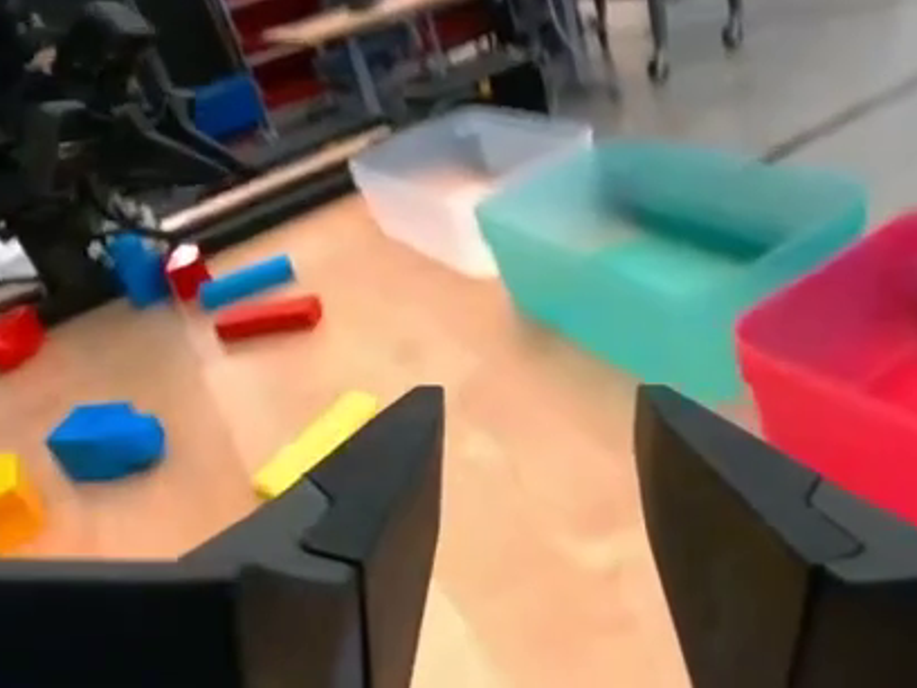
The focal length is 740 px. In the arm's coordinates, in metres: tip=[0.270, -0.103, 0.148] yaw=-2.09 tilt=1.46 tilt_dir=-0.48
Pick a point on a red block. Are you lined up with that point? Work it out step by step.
Red block: pixel (248, 320)
Where the gripper would land, going straight down: below the image
Offset right in the image ≈ -0.218 m
Offset up in the image ≈ 0.352 m
Image right, in the arm's axes = (cos(yaw), sin(yaw)) = (cos(-2.09), sin(-2.09)) = (-0.496, -0.868)
Image up, in the arm's axes = (-sin(yaw), cos(yaw)) = (0.868, -0.496)
Move = offset right × image right + offset up × image up = -0.218 × (-0.496, -0.868) + 0.352 × (0.868, -0.496) = (0.414, 0.015) m
New position = tip + move = (0.270, -0.103) + (0.414, 0.015) = (0.684, -0.088) m
Distance to move = √(0.414² + 0.015²) = 0.414 m
Lined up (within 0.02 m)? 0.414 ≥ 0.02, so no
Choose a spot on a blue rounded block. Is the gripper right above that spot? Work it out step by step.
Blue rounded block: pixel (109, 439)
Where the gripper would land, going straight down: below the image
Offset right in the image ≈ -0.256 m
Offset up in the image ≈ 0.224 m
Image right, in the arm's axes = (cos(yaw), sin(yaw)) = (cos(-2.09), sin(-2.09)) = (-0.496, -0.868)
Image up, in the arm's axes = (-sin(yaw), cos(yaw)) = (0.868, -0.496)
Move = offset right × image right + offset up × image up = -0.256 × (-0.496, -0.868) + 0.224 × (0.868, -0.496) = (0.321, 0.111) m
New position = tip + move = (0.270, -0.103) + (0.321, 0.111) = (0.591, 0.008) m
Distance to move = √(0.321² + 0.111²) = 0.340 m
Lined up (within 0.02 m)? 0.340 ≥ 0.02, so no
